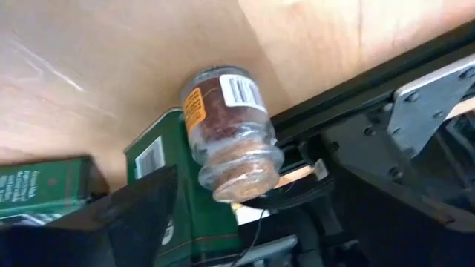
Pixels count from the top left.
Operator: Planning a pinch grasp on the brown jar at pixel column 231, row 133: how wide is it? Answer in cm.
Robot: Around 3.9 centimetres across.
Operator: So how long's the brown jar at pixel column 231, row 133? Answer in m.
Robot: Somewhere around 0.066 metres.
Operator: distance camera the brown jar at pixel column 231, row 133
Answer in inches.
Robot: 4.0 inches from the camera.
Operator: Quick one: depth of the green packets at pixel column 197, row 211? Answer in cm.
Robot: Estimated at 11.0 centimetres.
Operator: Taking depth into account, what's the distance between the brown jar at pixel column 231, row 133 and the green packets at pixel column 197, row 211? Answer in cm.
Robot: It's about 4.0 centimetres.
